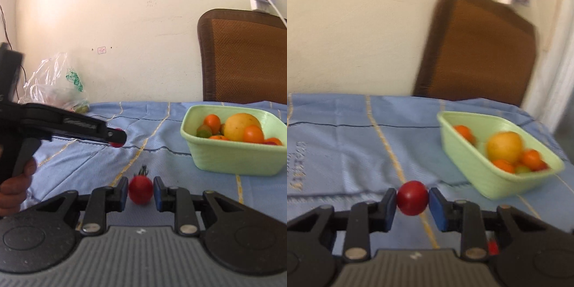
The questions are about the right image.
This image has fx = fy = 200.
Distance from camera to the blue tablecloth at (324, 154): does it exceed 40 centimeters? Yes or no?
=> No
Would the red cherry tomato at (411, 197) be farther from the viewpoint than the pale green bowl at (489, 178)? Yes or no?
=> No
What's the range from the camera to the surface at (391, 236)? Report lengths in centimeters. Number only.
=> 16.4
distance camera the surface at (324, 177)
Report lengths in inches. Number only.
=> 7.7
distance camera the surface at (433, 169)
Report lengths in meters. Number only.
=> 0.263
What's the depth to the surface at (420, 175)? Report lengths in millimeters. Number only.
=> 243
